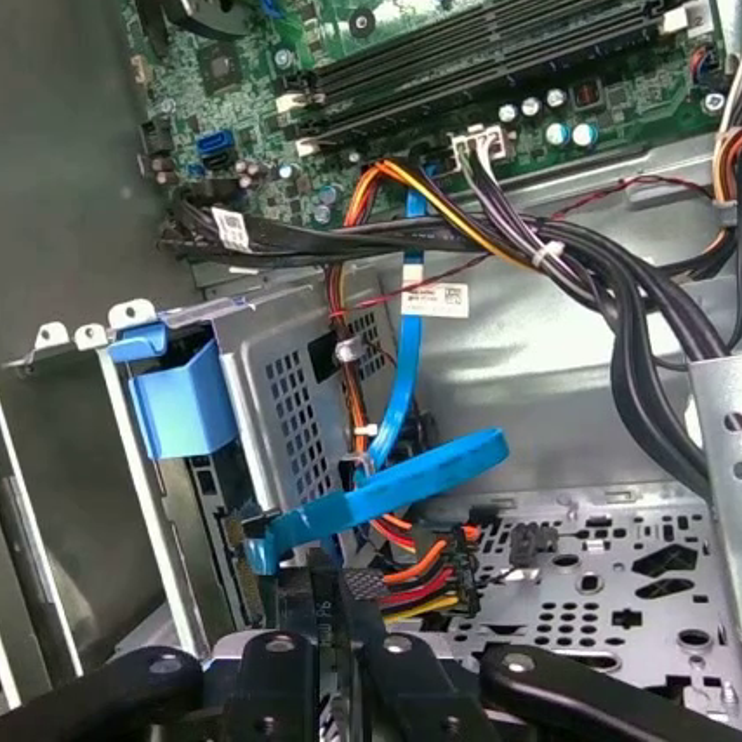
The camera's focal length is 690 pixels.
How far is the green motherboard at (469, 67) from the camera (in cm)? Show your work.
True span: about 25.0 cm
Opposite edges: (134, 67), (713, 67)
Span in pixels = 713 - 134 = 579 px
Depth = focal length * true span / span in pixels = 690 * 25.0 / 579 = 29.8 cm
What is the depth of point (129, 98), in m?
0.345
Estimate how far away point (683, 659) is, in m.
0.199
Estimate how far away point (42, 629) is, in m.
0.229
